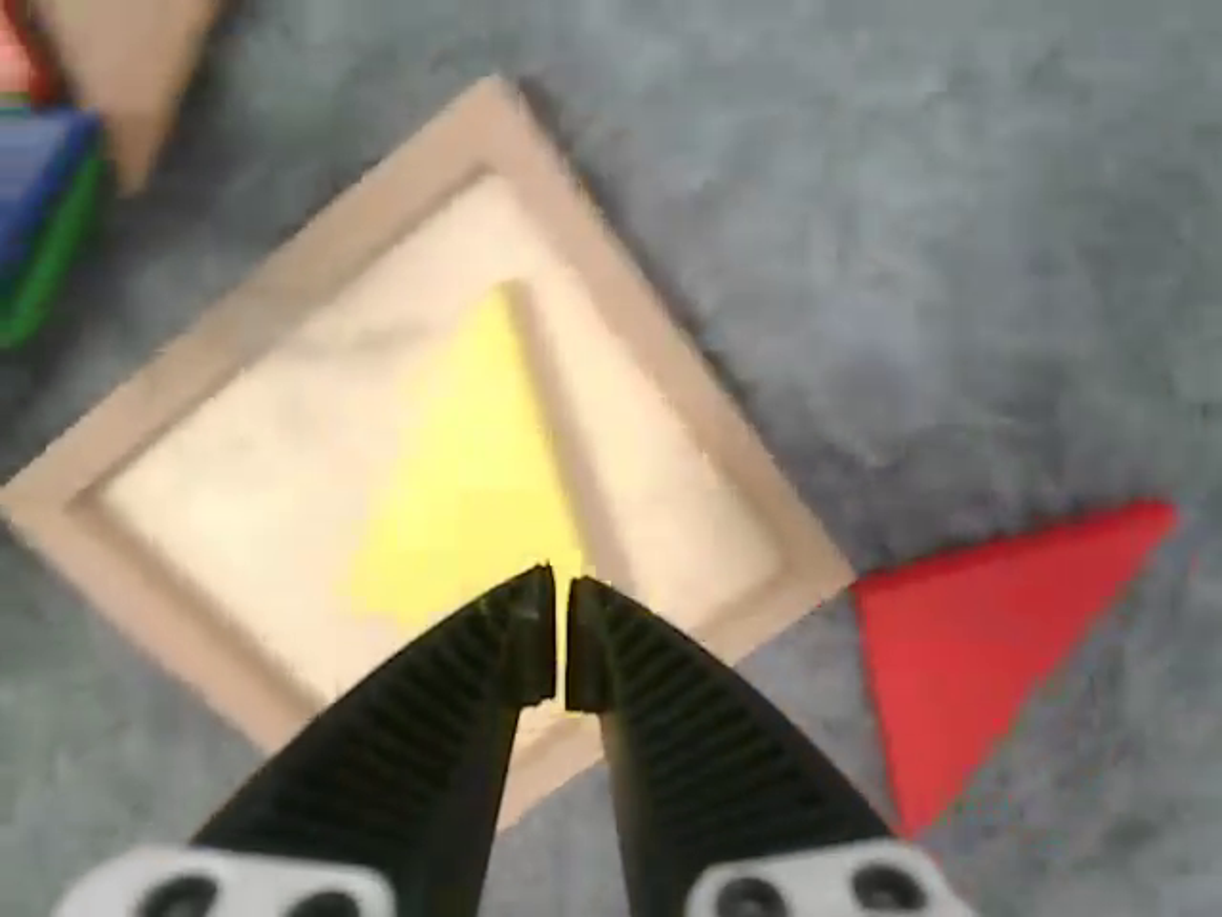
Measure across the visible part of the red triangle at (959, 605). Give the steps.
True size ≈ 3.9 cm
Edge pixels: (908, 565), (1046, 675)
Size in pixels = sqrt((1046 - 908)^2 + (675 - 565)^2) = 176 px
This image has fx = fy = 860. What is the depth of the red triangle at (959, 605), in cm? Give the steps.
Distance = focal length * true size / size in pixels = 860 * 3.9 / 176 = 19.1 cm
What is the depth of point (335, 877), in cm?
7.1
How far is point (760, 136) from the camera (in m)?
0.161
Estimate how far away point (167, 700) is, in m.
0.187
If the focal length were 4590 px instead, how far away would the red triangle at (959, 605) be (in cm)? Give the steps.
Distance = focal length * true size / size in pixels = 4590 * 3.9 / 176 = 101.7 cm
